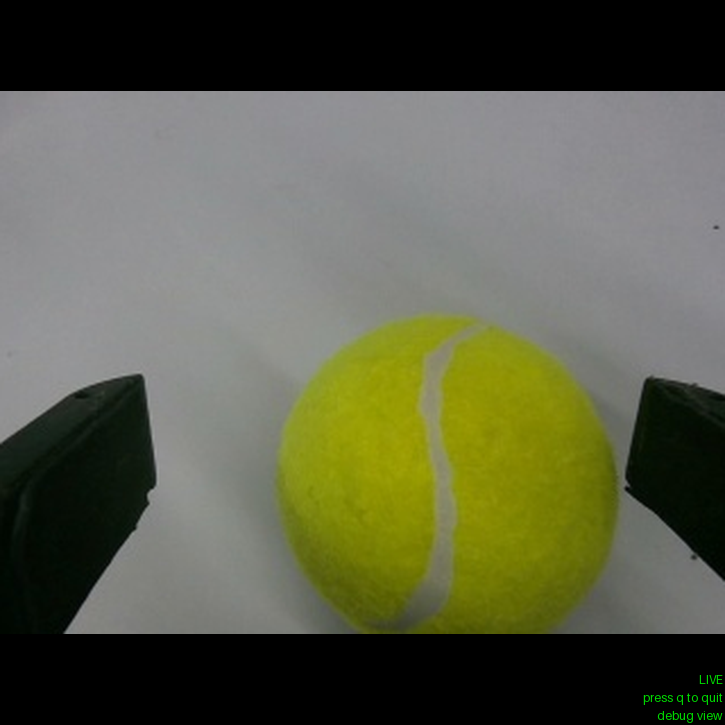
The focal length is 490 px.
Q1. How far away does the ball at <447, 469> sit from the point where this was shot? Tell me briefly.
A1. The ball at <447, 469> sits 0.075 m from the camera.

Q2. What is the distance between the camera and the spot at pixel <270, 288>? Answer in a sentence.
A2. Looking through the camera, the spot at pixel <270, 288> is about 0.161 m away.

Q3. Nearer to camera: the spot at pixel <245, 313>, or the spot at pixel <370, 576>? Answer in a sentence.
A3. Comparing the spot at pixel <245, 313> with the spot at pixel <370, 576>, the nearer to the camera is the spot at pixel <370, 576>.

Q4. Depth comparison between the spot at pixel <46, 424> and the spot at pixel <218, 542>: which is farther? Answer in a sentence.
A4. Of the spot at pixel <46, 424> and the spot at pixel <218, 542>, the one with the larger depth is the spot at pixel <218, 542>.

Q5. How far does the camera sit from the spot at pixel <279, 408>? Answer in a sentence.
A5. The spot at pixel <279, 408> appears at a camera distance of 0.148 m.

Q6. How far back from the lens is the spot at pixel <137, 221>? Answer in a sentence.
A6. Measured from the camera, the spot at pixel <137, 221> is 0.173 m away.

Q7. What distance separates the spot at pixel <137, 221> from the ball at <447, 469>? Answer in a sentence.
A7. The vector from the spot at pixel <137, 221> to the ball at <447, 469> has a length of 0.151 m.

